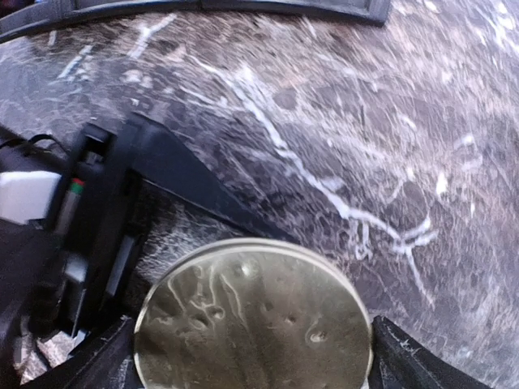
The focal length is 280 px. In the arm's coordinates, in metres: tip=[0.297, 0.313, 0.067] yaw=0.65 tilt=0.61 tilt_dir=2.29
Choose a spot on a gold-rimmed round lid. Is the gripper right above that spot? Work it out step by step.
Gold-rimmed round lid: at (249, 314)
Spot straight below the gripper: (252, 336)
Gap right in the picture ≈ 0.000 m
Gap up in the picture ≈ 0.013 m
Picture right, in the arm's axes = (cos(yaw), sin(yaw)) = (cos(0.65), sin(0.65)) = (0.796, 0.605)
Picture up, in the arm's axes = (-sin(yaw), cos(yaw)) = (-0.605, 0.796)
Move = gap right × picture right + gap up × picture up = 0.000 × (0.796, 0.605) + 0.013 × (-0.605, 0.796) = (-0.008, 0.010) m
Target = tip + move = (0.297, 0.313) + (-0.008, 0.010) = (0.289, 0.323) m
Length of the move = √((-0.008)² + 0.010²) = 0.013 m
Lined up (within 0.02 m)? 0.013 < 0.02, so yes
